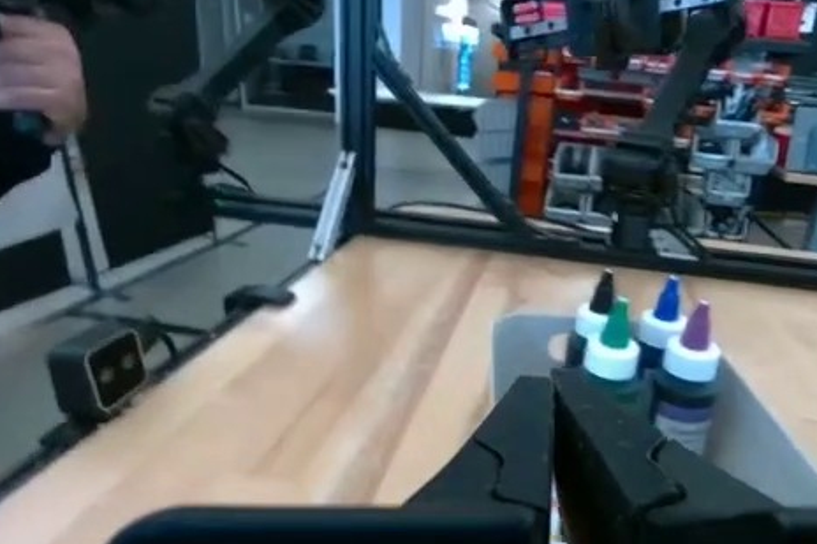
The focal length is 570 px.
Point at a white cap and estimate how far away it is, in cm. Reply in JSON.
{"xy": [610, 365], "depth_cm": 29.4}
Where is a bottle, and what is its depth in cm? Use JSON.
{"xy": [685, 379], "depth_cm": 30.2}
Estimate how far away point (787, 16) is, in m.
2.02
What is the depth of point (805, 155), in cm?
209.9
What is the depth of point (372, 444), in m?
0.36
